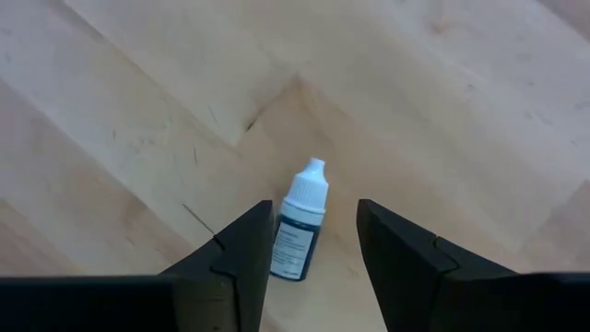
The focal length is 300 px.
Question: Calculate the tool-frame translation, excluding approach, that aligns the gripper with the white cap located at (308, 190). Use inches. Positive means right and up.
Answer: (-0.2, 0.2)

Question: What is the depth gap between the gripper fingertips and the white cap located at (308, 190), along the approach direction only? Use inches.
Answer: 0.4

